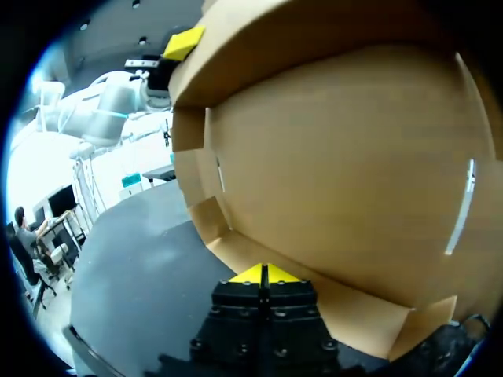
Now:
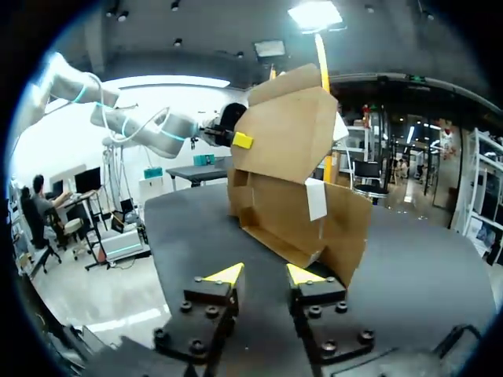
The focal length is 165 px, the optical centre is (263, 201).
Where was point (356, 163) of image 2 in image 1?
hidden
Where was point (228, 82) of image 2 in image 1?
hidden
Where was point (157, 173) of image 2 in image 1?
[135, 180]
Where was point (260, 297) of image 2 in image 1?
out of view
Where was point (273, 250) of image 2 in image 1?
hidden
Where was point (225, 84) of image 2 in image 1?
hidden
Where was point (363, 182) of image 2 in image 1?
hidden
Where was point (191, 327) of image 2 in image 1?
on the gripper
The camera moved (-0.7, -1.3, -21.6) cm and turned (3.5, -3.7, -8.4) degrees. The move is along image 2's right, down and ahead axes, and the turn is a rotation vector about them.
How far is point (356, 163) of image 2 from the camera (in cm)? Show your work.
Match in image 1: hidden, so can't triangulate
Depth ≈ 149.2 cm
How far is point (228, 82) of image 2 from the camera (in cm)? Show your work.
Match in image 1: hidden, so can't triangulate
Depth ≈ 265.6 cm
